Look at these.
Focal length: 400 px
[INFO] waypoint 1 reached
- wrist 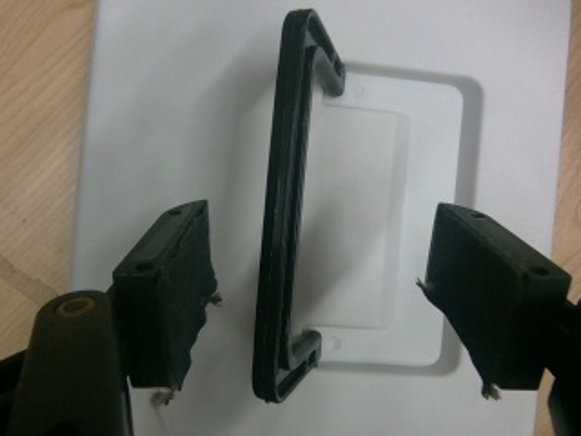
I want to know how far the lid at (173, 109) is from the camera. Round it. Around 15 cm.
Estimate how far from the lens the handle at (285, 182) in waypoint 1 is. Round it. Around 9 cm.
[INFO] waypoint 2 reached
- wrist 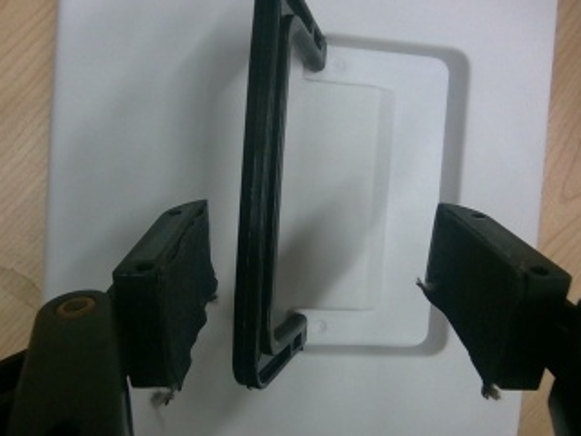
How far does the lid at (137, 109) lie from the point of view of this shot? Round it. Around 15 cm.
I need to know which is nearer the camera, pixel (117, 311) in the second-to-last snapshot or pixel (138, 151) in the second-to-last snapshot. Pixel (117, 311) in the second-to-last snapshot.
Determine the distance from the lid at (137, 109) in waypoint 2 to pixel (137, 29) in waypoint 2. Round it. Around 3 cm.
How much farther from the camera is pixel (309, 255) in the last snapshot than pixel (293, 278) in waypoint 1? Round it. 5 cm.
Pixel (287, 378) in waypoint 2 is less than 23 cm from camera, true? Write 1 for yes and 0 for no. 1
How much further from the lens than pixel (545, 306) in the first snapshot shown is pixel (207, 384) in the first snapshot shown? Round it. Around 8 cm.
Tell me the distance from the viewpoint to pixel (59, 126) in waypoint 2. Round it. Around 14 cm.
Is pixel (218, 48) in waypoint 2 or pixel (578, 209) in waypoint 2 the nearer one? Pixel (218, 48) in waypoint 2.
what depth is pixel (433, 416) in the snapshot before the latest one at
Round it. Around 16 cm.
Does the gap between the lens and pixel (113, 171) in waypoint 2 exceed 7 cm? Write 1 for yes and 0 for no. 1
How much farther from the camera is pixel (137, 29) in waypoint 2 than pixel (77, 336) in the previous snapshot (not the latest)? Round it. 8 cm.
